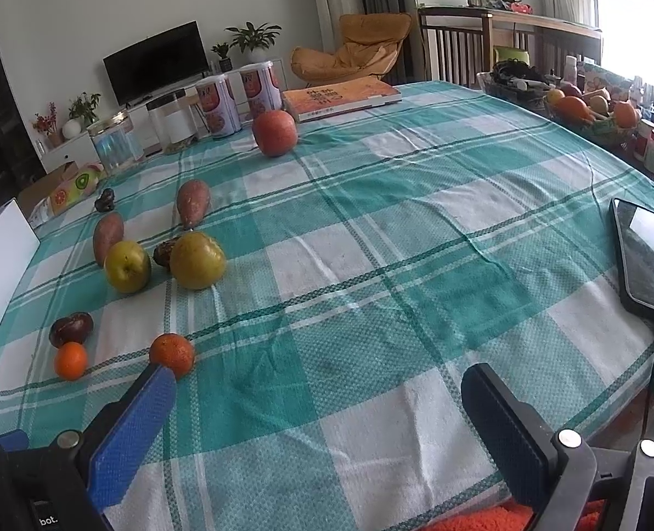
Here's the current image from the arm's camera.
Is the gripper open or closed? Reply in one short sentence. The gripper is open, with its two fingers spread wide apart.
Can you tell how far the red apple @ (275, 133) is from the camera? 437 millimetres
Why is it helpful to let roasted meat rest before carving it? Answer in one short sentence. Resting helps the meat hold on to its juices when it is cut.
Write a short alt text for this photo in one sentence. Assorted fruit and containers sit on a green and white checked tablecloth, with a television and a tan armchair in the background.
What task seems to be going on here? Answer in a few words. Picking up or sorting fruit
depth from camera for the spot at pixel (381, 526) 129 millimetres
